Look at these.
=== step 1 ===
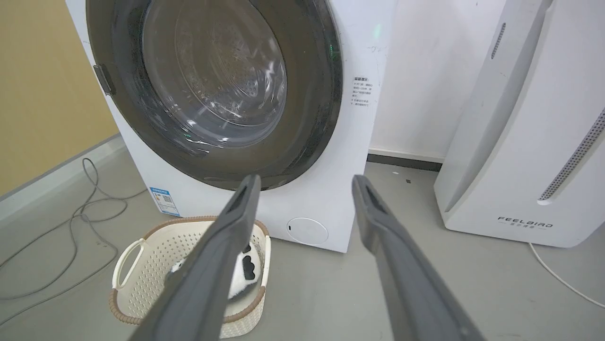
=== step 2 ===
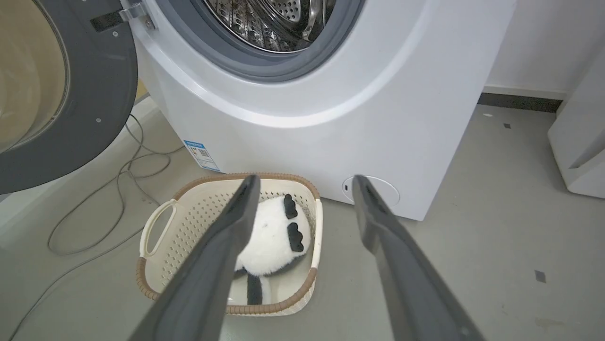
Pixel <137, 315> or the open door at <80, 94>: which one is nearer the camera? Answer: open door at <80, 94>
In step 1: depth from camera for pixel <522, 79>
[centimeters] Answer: 46.4
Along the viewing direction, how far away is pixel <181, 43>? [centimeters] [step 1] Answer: 44.4
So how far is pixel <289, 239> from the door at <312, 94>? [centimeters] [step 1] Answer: 43.5
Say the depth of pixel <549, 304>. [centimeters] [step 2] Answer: 37.2
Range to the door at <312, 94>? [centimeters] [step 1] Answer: 37.5
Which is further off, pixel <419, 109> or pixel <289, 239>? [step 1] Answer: pixel <419, 109>
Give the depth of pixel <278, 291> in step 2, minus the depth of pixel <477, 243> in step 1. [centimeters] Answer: -26.4
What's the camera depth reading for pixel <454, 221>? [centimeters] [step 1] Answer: 70.3
